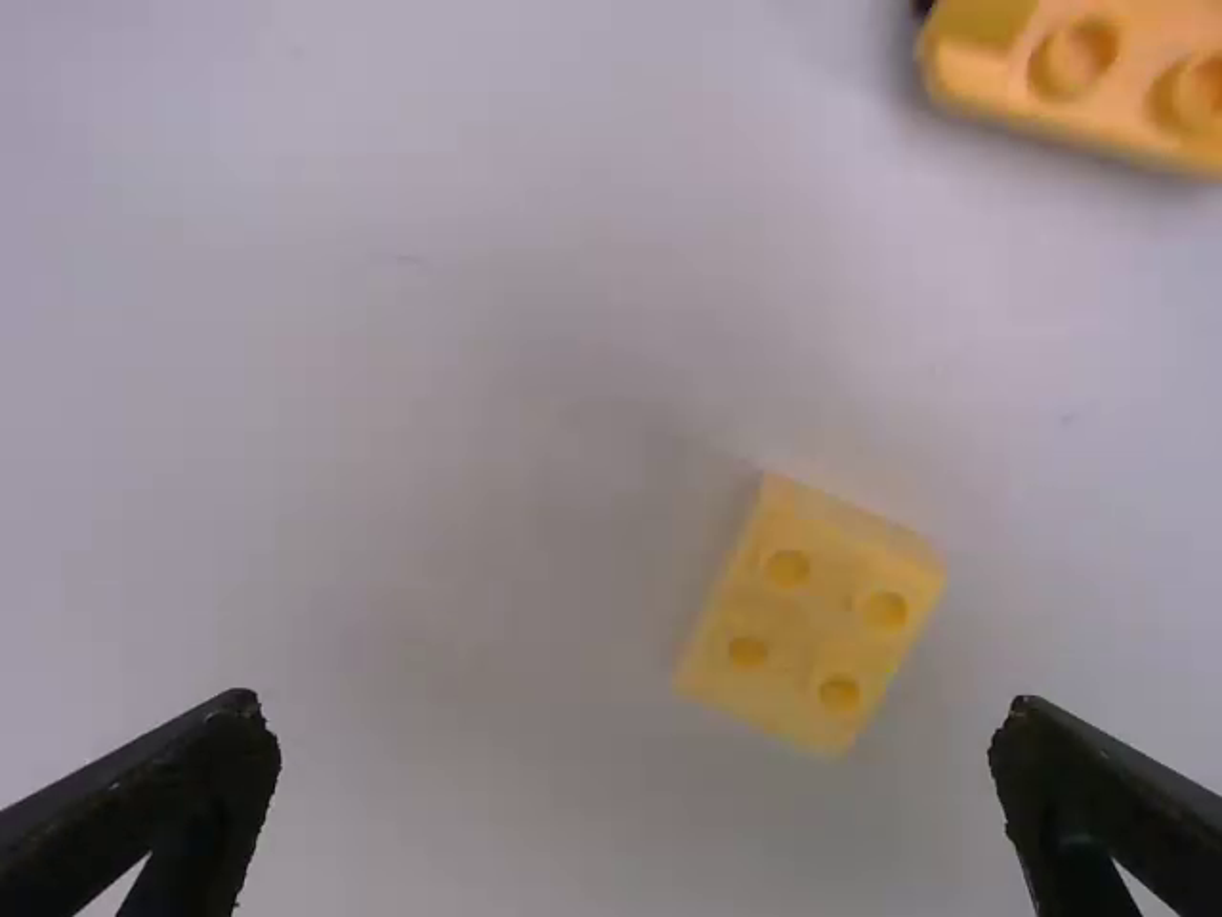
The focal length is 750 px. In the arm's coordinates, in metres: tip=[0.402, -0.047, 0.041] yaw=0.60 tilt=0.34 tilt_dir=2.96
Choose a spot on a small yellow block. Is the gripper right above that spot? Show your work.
Small yellow block: at (825, 593)
Spot straight below the gripper: (708, 556)
Gap right in the image ≈ 0.024 m
Gap up in the image ≈ 0.001 m
Image right, in the arm's axes = (cos(yaw), sin(yaw)) = (cos(0.60), sin(0.60)) = (0.825, 0.565)
Image up, in the arm's axes = (-sin(yaw), cos(yaw)) = (-0.565, 0.825)
Move = gap right × image right + gap up × image up = 0.024 × (0.825, 0.565) + 0.001 × (-0.565, 0.825) = (0.019, 0.014) m
New position = tip + move = (0.402, -0.047) + (0.019, 0.014) = (0.421, -0.033) m
Distance to move = √(0.019² + 0.014²) = 0.024 m
Lined up (within 0.02 m)? 0.024 ≥ 0.02, so no
